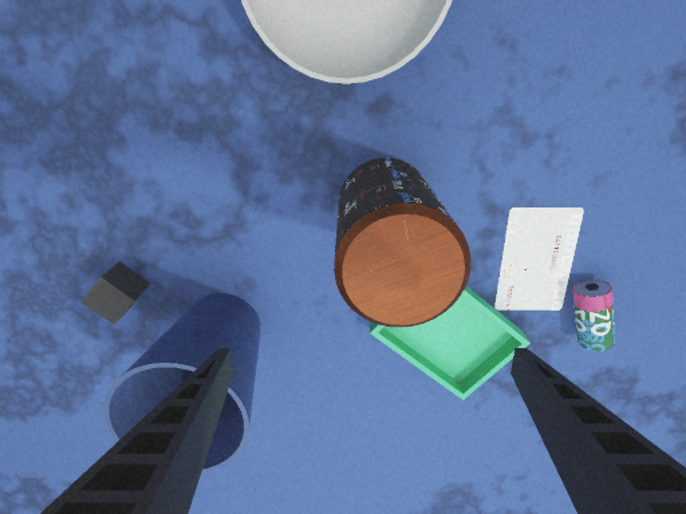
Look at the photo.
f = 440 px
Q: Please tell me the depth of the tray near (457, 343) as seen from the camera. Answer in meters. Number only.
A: 0.36
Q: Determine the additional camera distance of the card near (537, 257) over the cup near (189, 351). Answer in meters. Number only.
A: 0.07
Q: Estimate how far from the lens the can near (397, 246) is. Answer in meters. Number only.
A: 0.20
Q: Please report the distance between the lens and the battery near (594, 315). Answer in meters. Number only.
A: 0.33
